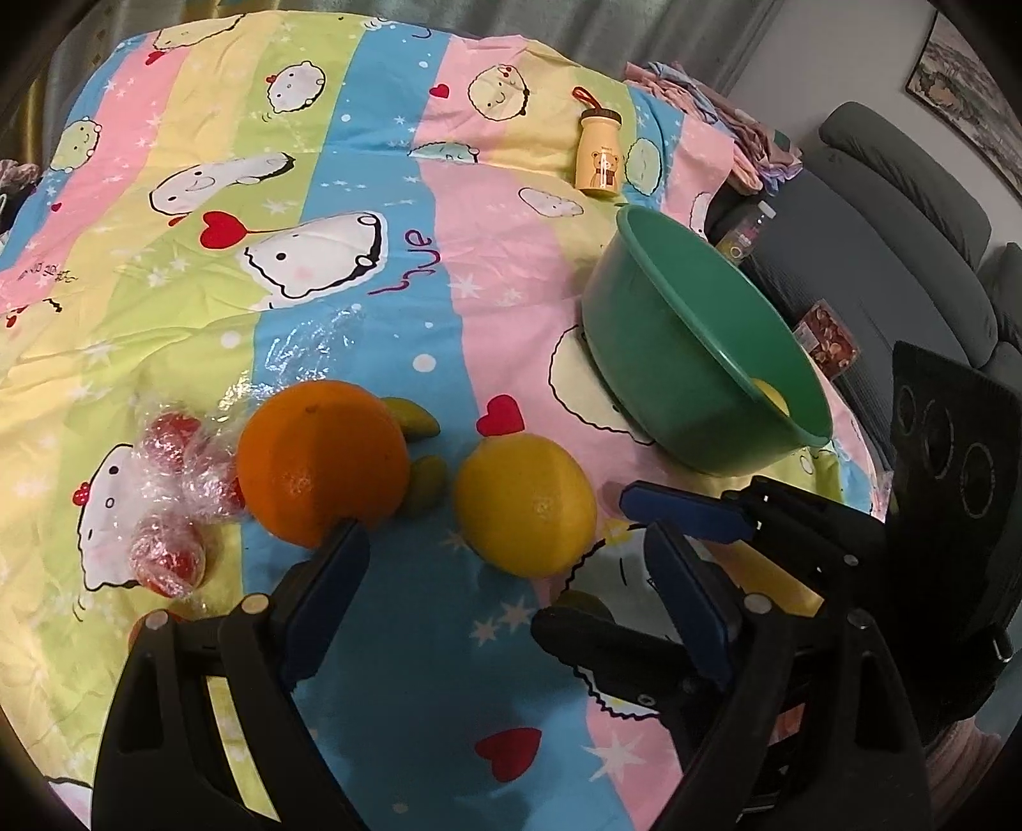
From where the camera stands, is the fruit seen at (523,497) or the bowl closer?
The fruit.

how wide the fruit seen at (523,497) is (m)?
0.056 metres.

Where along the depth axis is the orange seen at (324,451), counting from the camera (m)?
0.114 metres.

